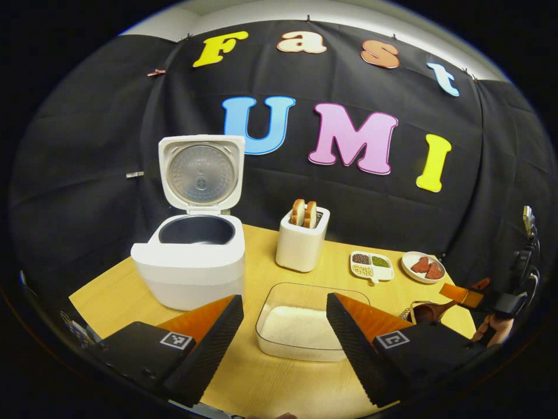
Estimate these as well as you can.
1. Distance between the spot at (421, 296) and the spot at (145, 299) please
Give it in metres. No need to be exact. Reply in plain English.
My estimate is 0.79 metres.
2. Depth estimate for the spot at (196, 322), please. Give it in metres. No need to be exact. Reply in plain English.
Somewhere near 0.09 metres.
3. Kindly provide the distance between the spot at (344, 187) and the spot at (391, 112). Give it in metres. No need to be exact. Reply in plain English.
Best guess: 0.44 metres.
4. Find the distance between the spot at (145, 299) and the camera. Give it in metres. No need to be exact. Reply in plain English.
I'd say 0.33 metres.
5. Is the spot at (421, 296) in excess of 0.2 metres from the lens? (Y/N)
Y
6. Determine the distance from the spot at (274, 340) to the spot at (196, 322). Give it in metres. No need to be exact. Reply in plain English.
Around 0.29 metres, point to point.
